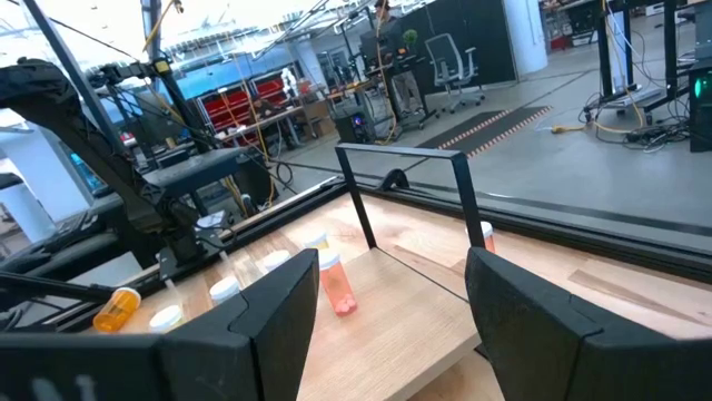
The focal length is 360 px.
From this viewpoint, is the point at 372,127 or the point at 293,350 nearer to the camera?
the point at 293,350

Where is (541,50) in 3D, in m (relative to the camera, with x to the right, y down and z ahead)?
(2.283, -1.903, 4.475)

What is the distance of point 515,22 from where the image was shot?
13.500 ft

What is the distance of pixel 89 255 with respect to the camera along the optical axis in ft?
3.018

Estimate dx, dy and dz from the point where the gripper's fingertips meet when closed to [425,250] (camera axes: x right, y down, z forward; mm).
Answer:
(83, 49, 400)

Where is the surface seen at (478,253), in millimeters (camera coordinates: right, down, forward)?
(33, 14, 100)

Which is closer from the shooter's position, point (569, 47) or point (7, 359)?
point (7, 359)

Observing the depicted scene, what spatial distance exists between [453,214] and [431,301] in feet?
0.843

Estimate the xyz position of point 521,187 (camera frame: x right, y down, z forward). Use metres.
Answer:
(1.049, -0.095, 2.322)

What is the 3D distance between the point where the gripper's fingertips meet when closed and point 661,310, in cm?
32.6

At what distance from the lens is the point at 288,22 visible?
4.471m

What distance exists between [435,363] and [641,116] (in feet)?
9.574

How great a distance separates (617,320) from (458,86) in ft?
15.943

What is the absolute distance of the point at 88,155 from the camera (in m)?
0.561

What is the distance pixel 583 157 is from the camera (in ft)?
7.773

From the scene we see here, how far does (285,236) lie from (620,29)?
10.162 feet

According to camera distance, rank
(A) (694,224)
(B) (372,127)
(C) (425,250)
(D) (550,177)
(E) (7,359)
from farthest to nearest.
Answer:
(B) (372,127) > (D) (550,177) > (A) (694,224) > (C) (425,250) > (E) (7,359)

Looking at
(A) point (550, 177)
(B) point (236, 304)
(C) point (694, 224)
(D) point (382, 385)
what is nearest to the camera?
(B) point (236, 304)

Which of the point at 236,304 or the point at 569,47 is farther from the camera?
the point at 569,47

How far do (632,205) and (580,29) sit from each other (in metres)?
4.183

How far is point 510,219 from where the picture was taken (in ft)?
1.594

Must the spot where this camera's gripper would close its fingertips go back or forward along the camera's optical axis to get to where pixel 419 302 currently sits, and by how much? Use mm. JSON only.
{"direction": "forward", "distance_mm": 238}

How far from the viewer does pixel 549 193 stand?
7.025 ft

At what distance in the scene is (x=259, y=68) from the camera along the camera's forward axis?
14.915 feet

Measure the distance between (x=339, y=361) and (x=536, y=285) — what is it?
26.6 cm

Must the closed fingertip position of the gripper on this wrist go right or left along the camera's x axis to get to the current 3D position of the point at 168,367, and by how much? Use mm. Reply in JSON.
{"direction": "left", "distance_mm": 31}

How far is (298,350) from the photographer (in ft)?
0.277
